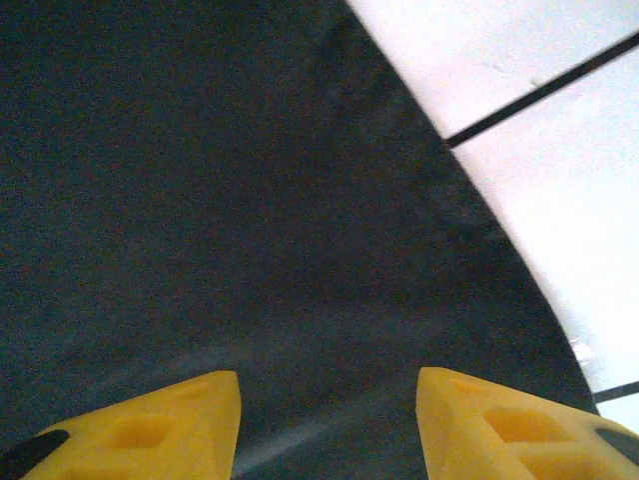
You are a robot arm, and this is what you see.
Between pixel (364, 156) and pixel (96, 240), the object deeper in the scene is pixel (96, 240).
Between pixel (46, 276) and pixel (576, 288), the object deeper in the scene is pixel (46, 276).
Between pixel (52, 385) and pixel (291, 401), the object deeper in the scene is pixel (52, 385).
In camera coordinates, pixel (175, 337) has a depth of 17.7 cm.
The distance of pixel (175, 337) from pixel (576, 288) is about 15.9 cm.
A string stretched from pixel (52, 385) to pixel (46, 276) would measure 6.3 cm.
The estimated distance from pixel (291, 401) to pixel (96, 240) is 11.3 cm.
